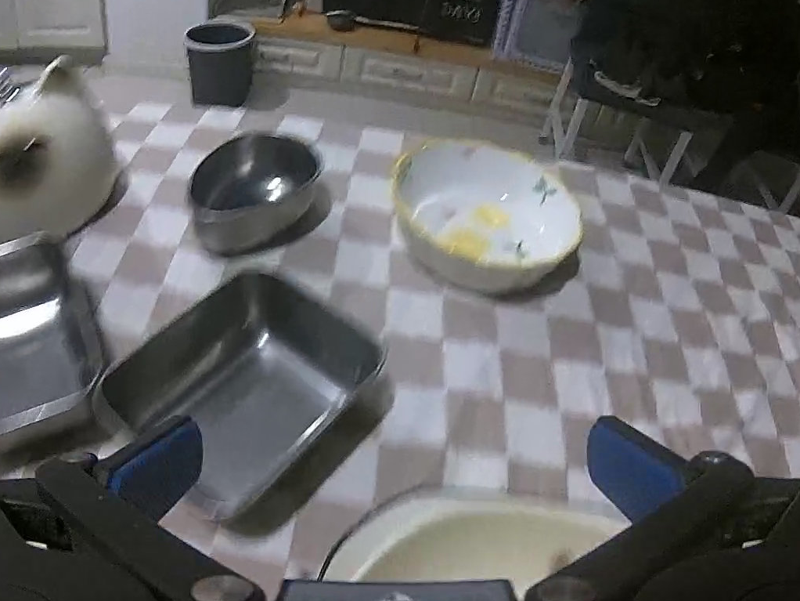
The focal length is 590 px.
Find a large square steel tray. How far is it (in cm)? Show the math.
Pixel: (248, 380)
Opposite edges: (176, 318), (307, 449)
Apparent size = sqrt((307 - 176)^2 + (449 - 318)^2) = 185 px
Real size ≈ 9.8 cm
Depth = focal length * real size / apparent size = 590 * 9.8 / 185 = 31.3 cm
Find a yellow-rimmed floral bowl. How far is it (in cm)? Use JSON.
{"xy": [487, 215], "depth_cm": 45.1}
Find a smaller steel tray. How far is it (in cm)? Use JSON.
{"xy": [5, 349], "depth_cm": 30.2}
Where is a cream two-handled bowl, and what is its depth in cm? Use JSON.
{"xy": [475, 529], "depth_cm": 22.3}
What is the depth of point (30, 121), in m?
0.317
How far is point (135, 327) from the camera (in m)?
0.332
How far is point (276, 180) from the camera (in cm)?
43.5
